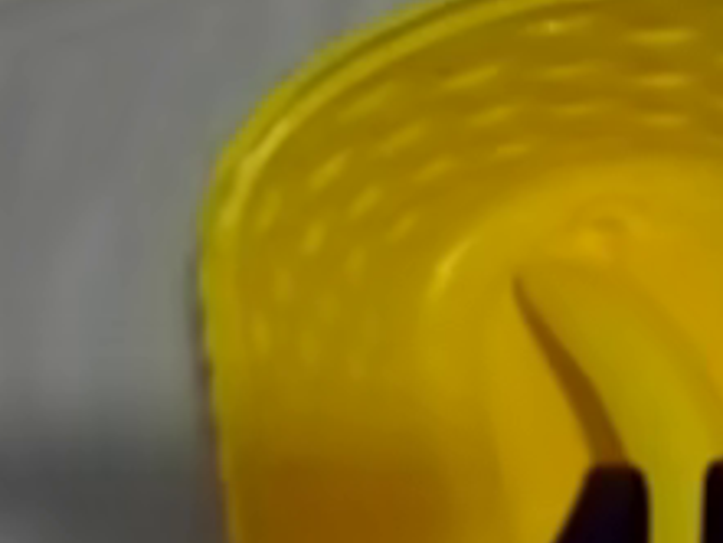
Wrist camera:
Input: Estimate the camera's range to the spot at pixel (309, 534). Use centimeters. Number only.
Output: 32.0
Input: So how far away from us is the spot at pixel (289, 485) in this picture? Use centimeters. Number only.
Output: 31.8
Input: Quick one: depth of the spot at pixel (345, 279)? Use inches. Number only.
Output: 14.6
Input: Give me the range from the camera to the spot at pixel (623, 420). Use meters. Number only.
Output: 0.366
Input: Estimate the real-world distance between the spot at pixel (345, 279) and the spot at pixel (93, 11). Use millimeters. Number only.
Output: 188
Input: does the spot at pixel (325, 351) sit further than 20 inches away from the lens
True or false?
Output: False
